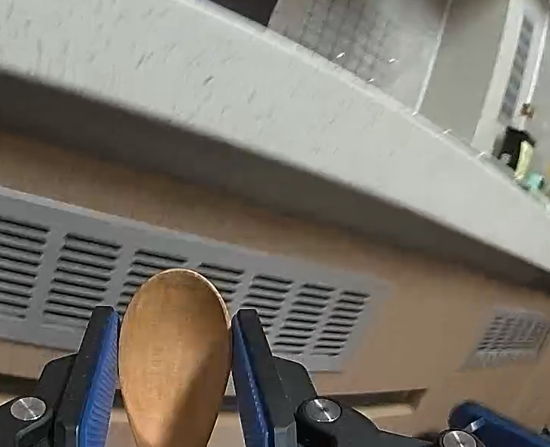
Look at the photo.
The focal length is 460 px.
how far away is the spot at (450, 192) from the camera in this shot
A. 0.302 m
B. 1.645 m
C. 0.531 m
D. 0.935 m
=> A
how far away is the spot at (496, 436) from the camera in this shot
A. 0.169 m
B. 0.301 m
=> A
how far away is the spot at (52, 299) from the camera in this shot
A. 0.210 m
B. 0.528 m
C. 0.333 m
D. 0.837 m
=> A
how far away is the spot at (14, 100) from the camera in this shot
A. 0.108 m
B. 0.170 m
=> B
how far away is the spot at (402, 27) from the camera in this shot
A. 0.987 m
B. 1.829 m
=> A
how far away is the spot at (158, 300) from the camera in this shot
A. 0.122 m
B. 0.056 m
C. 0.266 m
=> A
